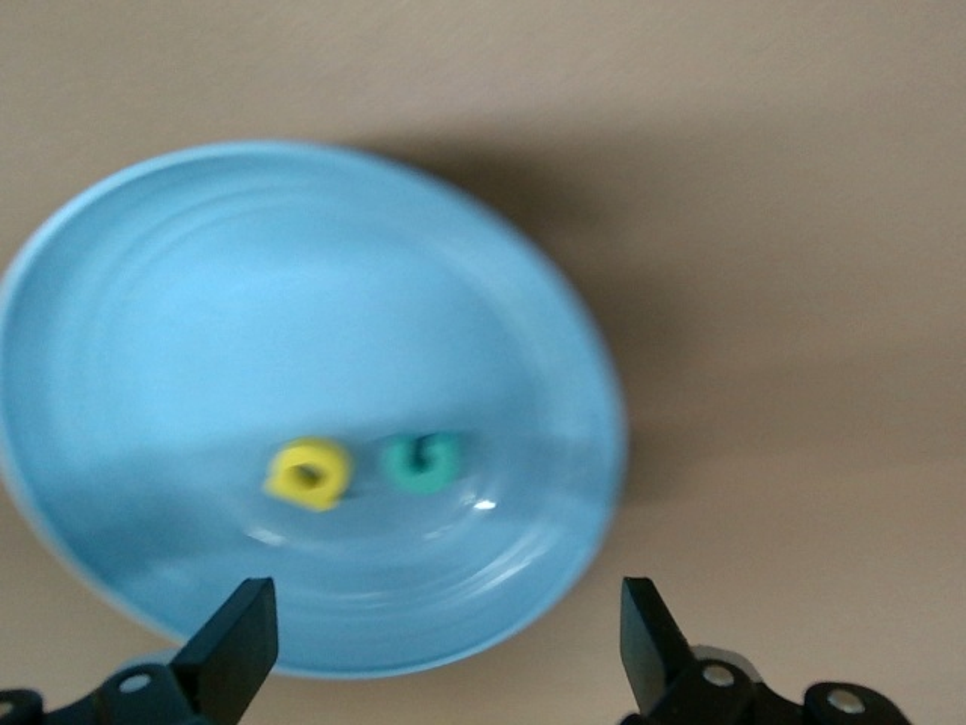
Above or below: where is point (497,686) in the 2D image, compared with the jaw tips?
In the 2D image, point (497,686) is below the jaw tips.
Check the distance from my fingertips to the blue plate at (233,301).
Distance is 4.4in.
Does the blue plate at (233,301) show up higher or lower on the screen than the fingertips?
In the picture, the blue plate at (233,301) appears higher than the fingertips.
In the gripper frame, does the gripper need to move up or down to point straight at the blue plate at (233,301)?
It's up in the gripper's frame.
